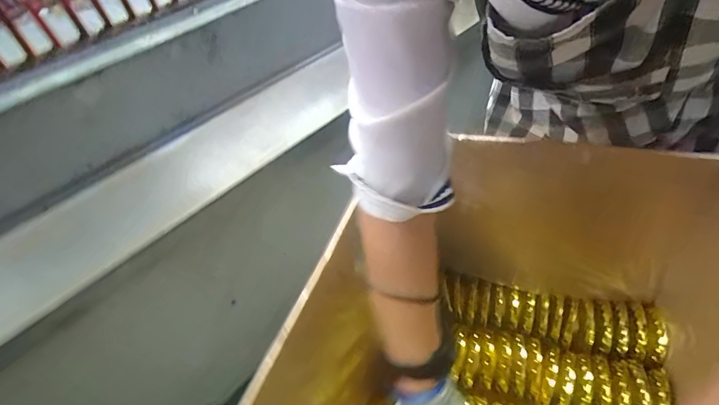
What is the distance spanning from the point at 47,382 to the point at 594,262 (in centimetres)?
88.8

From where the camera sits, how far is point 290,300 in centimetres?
108.2

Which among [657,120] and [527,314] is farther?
[527,314]

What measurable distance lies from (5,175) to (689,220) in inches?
42.92

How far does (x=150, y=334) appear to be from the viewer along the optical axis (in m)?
0.781

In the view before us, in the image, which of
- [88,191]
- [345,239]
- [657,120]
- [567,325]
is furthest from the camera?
[88,191]

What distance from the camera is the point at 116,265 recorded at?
0.567 meters

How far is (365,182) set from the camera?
33.2cm

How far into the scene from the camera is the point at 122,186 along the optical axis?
2.446ft

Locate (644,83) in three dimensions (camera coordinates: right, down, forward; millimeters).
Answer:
(221, -92, 292)

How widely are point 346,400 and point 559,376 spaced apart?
11.38 inches

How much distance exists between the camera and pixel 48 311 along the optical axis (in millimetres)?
524

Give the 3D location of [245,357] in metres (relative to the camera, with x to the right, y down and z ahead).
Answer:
(-0.306, 0.415, 1.010)

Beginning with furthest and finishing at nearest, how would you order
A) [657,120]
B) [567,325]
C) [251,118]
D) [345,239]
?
[251,118] → [567,325] → [657,120] → [345,239]

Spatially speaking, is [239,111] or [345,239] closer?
[345,239]

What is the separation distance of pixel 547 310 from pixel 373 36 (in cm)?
50.1

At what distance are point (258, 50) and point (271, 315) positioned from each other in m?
0.699

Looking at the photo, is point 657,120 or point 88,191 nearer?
point 657,120

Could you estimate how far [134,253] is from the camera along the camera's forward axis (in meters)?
0.577

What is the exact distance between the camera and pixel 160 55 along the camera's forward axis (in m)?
0.764

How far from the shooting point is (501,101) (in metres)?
0.676

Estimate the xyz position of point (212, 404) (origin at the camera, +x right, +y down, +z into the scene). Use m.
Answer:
(-0.401, 0.552, 1.029)

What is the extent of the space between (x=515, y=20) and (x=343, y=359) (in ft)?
1.308
